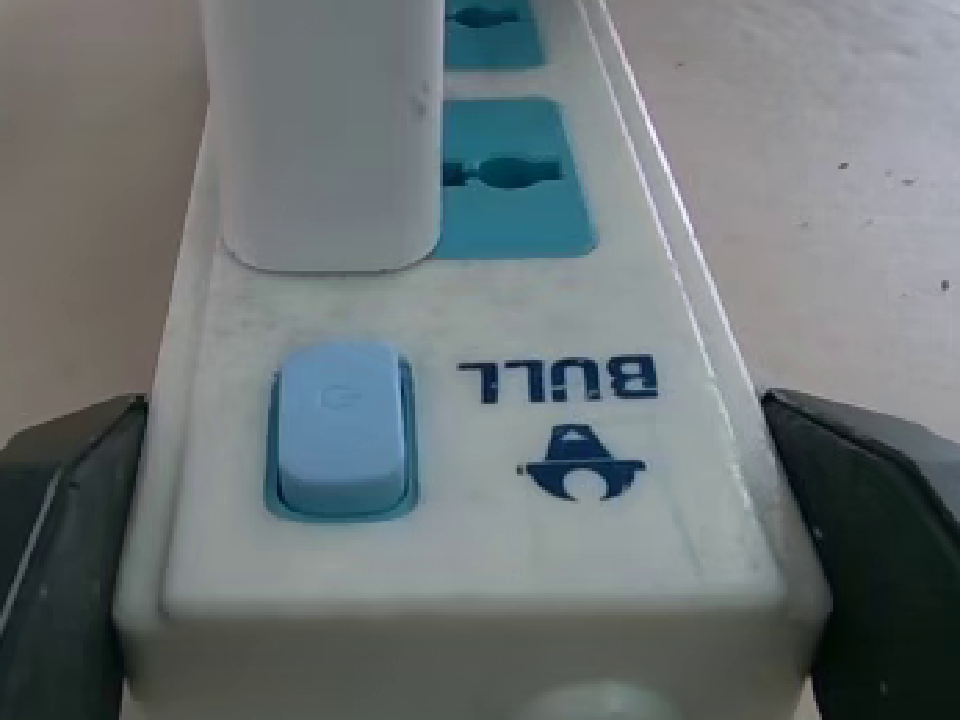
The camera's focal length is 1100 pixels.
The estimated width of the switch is 0.012 m.
